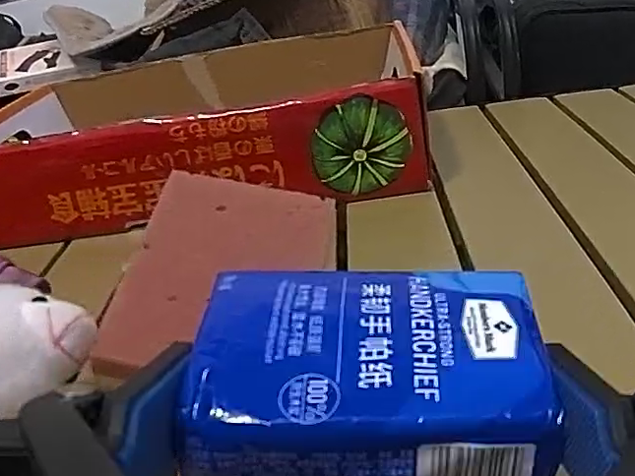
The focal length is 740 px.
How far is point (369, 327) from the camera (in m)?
0.135
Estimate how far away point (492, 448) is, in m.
0.116
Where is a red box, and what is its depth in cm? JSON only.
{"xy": [326, 116], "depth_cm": 42.2}
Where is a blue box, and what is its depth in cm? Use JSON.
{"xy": [353, 386], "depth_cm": 12.2}
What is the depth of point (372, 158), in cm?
43.3
